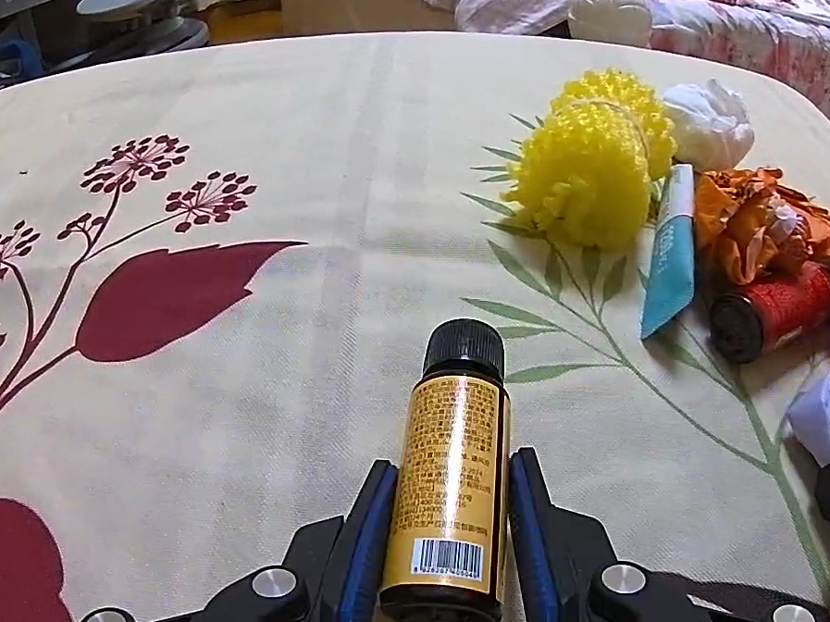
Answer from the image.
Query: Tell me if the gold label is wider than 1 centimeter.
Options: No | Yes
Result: Yes
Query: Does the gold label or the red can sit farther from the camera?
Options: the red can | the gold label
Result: the red can
